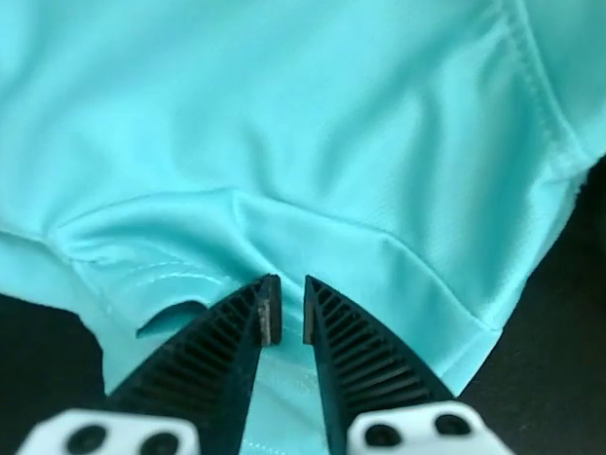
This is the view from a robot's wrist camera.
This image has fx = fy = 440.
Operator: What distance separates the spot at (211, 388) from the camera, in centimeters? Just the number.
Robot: 8.8
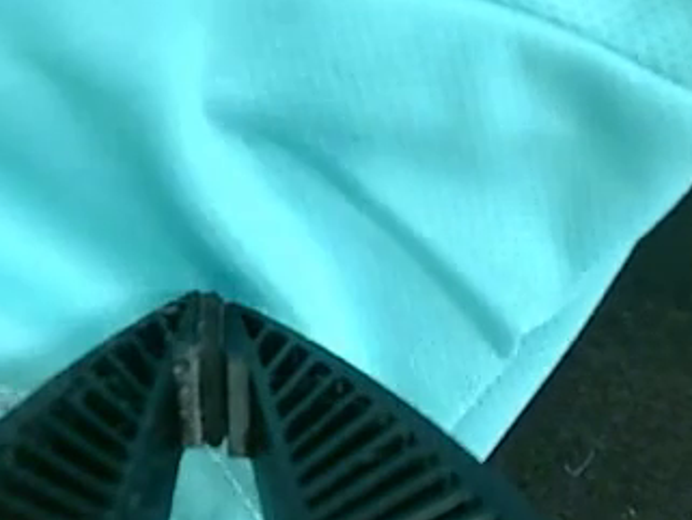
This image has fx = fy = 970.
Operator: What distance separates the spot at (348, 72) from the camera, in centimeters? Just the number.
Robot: 12.2
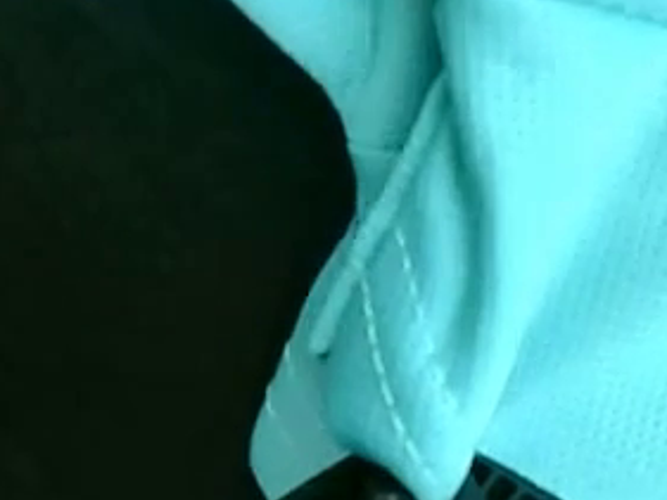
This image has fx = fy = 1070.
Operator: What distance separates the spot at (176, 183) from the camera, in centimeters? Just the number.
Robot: 13.9
